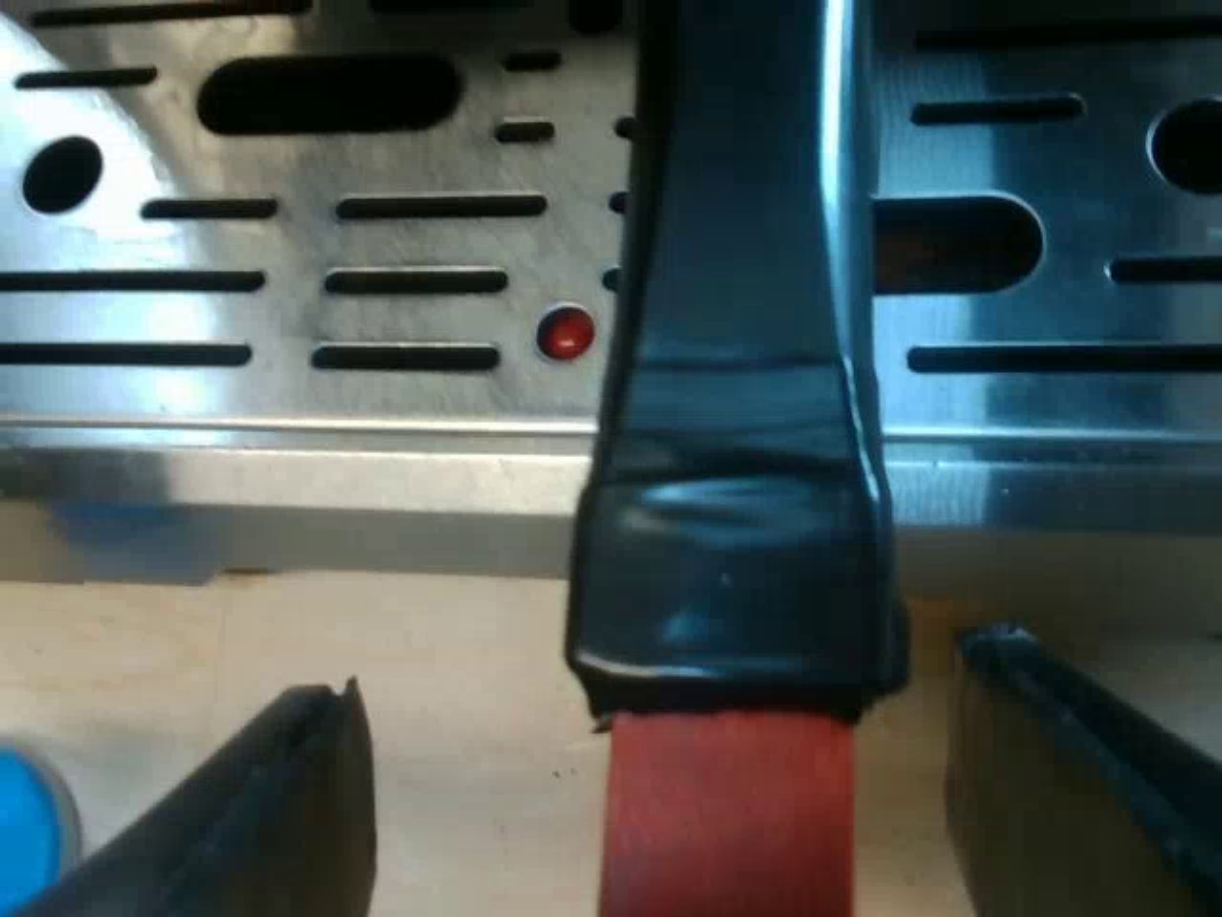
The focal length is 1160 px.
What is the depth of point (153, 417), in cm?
22.2
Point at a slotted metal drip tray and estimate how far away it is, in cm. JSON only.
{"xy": [298, 224], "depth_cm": 22.9}
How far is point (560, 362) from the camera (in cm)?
21.1
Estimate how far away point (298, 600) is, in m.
0.267
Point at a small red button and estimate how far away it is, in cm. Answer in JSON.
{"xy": [566, 329], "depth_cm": 21.5}
